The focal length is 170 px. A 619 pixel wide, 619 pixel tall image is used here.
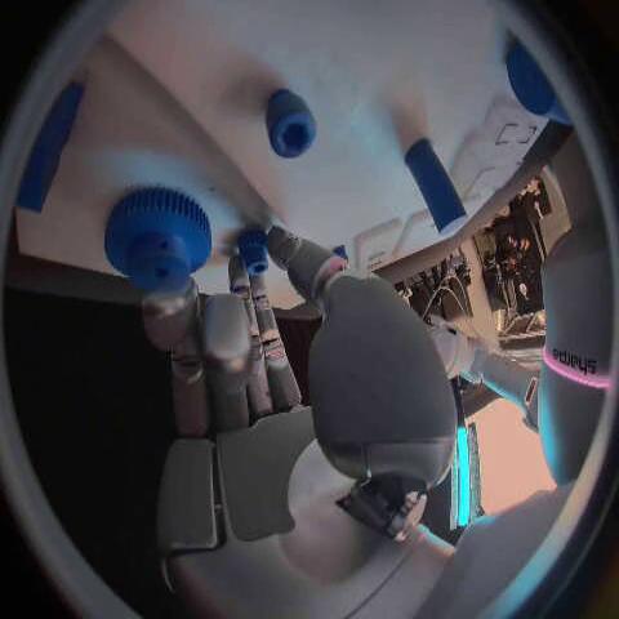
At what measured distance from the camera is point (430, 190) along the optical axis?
0.208 feet

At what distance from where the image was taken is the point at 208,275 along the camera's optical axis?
5.59 inches

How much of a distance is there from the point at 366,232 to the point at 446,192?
113 mm

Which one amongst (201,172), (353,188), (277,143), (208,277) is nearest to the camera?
(277,143)

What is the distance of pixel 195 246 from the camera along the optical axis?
0.084 metres

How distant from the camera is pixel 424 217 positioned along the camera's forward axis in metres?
0.158

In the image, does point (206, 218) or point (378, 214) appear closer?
point (206, 218)

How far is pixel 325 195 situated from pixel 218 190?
6.5 centimetres

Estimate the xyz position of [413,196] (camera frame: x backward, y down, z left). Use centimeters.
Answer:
(-12.5, -8.1, -9.7)

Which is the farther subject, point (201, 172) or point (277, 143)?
point (201, 172)

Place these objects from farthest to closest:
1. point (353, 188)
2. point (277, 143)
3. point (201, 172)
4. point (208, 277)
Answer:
point (208, 277) → point (353, 188) → point (201, 172) → point (277, 143)

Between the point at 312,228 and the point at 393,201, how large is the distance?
74 mm

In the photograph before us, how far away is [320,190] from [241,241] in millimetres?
61

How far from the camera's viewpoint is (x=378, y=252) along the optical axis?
0.213m

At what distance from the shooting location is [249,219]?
0.342 feet

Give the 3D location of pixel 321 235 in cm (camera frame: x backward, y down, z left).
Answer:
(-15.2, -5.4, -1.6)

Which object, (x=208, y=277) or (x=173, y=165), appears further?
(x=208, y=277)

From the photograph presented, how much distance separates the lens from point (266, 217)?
0.108 m

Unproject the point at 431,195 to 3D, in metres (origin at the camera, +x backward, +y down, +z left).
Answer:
(-0.064, -0.044, -0.061)

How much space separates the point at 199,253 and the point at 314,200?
7.6 cm

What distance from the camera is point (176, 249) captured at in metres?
0.071

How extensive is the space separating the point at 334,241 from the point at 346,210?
1.79 inches

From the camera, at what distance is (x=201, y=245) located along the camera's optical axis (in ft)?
0.282
